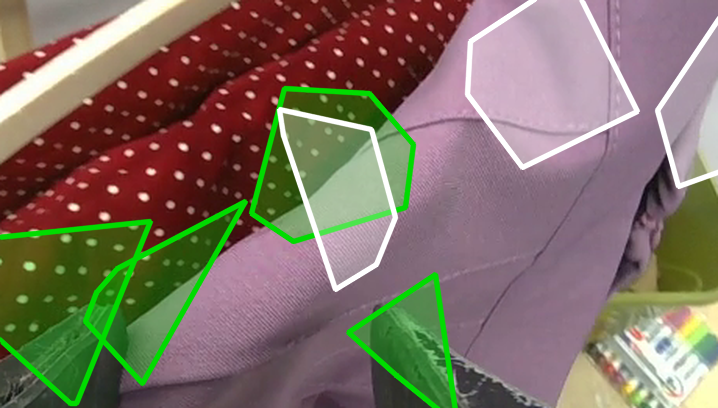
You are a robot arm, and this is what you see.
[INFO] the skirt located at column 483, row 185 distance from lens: 16.0 cm.
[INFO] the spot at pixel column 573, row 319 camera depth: 22.2 cm.
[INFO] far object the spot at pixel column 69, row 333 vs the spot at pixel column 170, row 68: The spot at pixel column 170, row 68.
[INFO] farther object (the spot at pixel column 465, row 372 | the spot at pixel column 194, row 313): The spot at pixel column 194, row 313.
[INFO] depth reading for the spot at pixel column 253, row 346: 13.1 cm.
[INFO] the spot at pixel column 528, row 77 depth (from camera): 16.3 cm.
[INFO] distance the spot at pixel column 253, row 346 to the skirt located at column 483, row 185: 6.5 cm.
